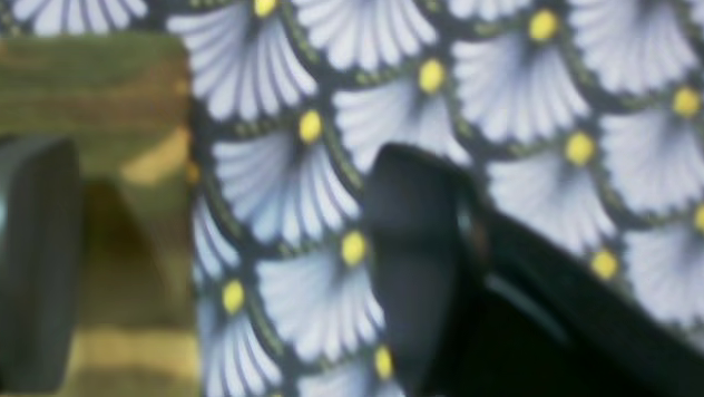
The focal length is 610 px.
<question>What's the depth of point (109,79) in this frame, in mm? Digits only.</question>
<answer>118</answer>
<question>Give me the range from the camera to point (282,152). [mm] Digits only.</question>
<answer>131</answer>
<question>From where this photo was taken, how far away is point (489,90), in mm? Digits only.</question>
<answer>143</answer>
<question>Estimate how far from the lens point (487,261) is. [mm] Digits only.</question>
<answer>82</answer>
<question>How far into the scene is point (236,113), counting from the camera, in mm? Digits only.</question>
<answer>127</answer>
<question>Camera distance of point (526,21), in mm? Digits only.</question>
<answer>144</answer>
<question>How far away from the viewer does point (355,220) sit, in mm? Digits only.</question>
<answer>137</answer>
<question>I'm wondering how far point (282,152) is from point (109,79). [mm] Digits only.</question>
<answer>39</answer>
